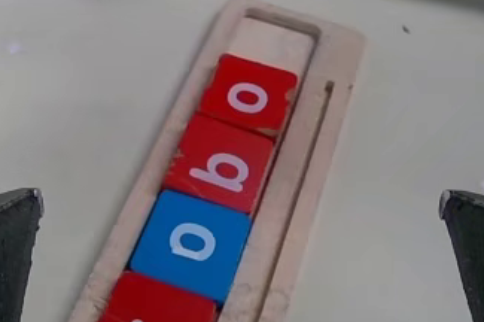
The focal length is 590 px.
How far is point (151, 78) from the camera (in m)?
0.228
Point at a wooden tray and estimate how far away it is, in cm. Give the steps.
Position in the image: (314, 158)
Edges: (129, 190), (305, 249)
Apparent size = √((305 - 129)² + (249 - 190)²) = 186 px
Actual size ≈ 6.1 cm
Depth = focal length × actual size / apparent size = 590 × 6.1 / 186 = 19.3 cm
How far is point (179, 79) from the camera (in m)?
0.228
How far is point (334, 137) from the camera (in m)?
0.215
